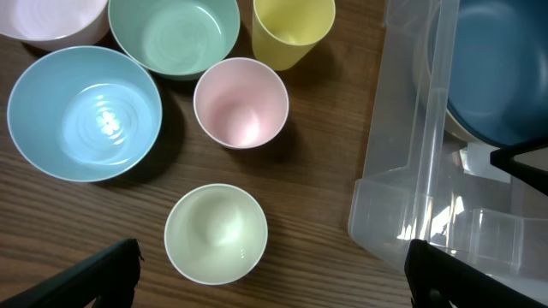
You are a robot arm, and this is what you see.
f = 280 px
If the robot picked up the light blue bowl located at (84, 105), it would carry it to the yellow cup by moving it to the right in the frame.
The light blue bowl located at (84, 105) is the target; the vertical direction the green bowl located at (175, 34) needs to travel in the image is down.
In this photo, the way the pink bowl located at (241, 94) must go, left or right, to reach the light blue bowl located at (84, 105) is left.
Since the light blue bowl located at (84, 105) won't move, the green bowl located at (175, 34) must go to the left in the image to meet it.
